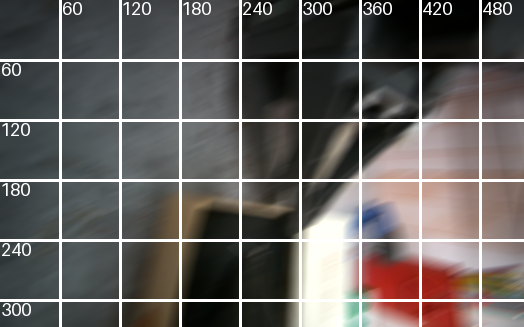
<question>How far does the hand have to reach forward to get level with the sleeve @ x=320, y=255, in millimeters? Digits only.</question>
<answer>22</answer>
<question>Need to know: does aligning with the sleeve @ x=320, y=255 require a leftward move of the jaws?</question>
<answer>no</answer>
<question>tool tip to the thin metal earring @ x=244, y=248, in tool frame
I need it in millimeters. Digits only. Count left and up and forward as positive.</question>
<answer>[+4, +7, +4]</answer>
